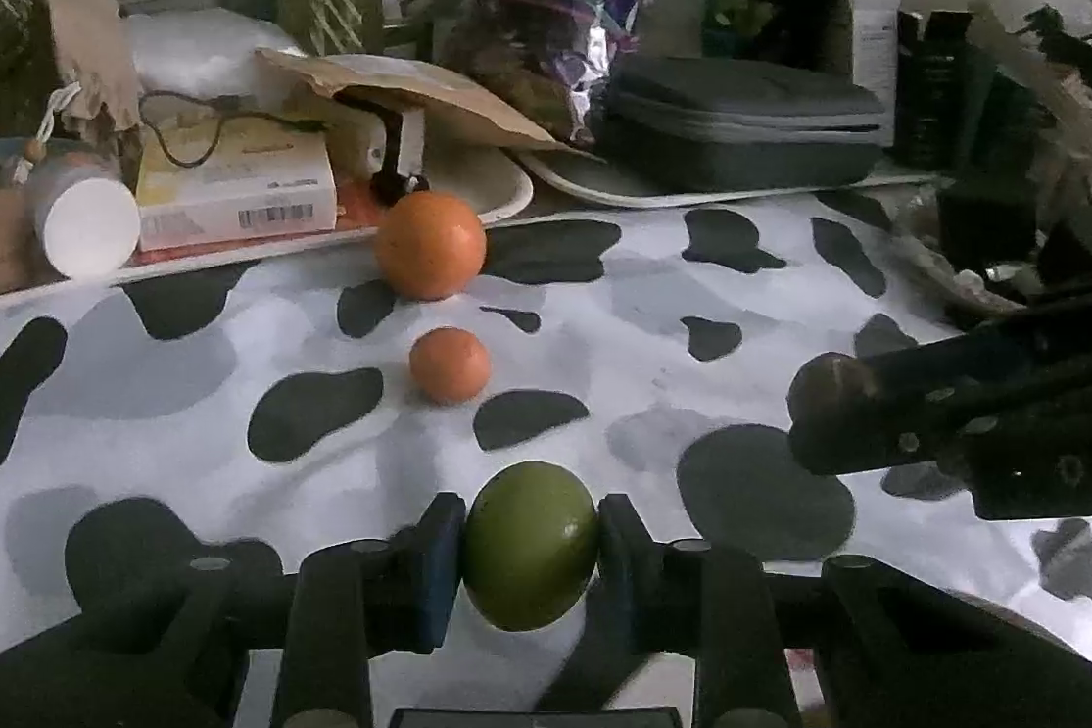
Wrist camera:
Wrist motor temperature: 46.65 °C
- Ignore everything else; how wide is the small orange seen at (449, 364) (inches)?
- 1.3 inches
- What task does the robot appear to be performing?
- Grasping a round object
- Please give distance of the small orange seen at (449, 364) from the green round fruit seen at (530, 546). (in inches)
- 6.0 inches
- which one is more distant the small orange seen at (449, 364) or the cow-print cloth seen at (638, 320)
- the cow-print cloth
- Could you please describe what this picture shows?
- A gripper holds a green, fruit-like object above a cow-print cloth on which two orange round objects rest, with assorted boxes, packages and a dark case in the background.
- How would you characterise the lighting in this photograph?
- Rather dim, with muted colours
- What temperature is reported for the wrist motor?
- 46.65 °C
